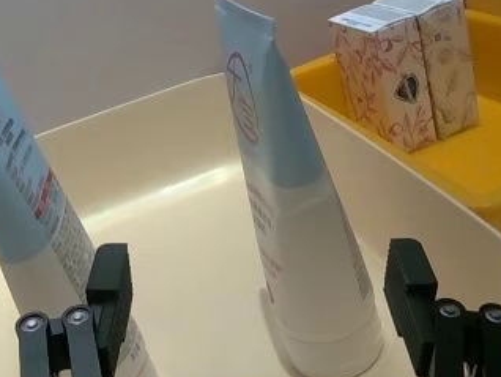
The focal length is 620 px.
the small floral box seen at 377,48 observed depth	0.412 m
